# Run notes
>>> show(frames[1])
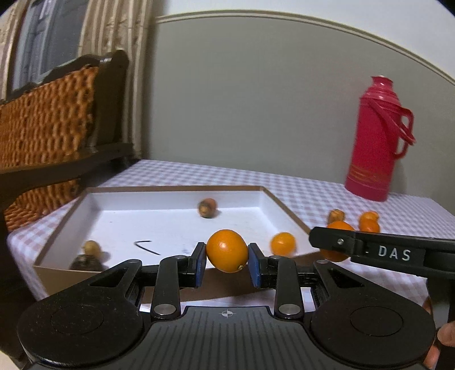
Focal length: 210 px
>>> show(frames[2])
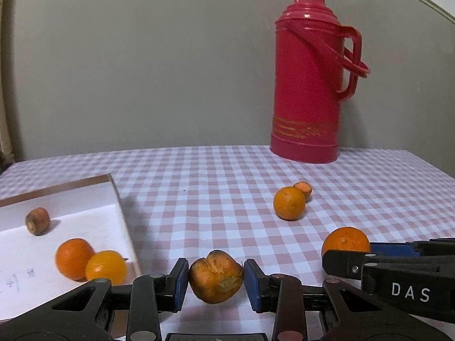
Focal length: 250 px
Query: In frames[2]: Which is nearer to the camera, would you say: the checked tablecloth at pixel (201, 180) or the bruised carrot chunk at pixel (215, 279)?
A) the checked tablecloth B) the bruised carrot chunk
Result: B) the bruised carrot chunk
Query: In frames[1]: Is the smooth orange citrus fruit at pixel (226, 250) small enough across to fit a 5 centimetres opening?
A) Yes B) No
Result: A) Yes
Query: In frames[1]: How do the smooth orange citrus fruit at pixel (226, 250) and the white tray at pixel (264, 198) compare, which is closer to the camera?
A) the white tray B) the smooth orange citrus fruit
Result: B) the smooth orange citrus fruit
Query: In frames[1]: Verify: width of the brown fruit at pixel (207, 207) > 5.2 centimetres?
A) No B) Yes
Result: A) No
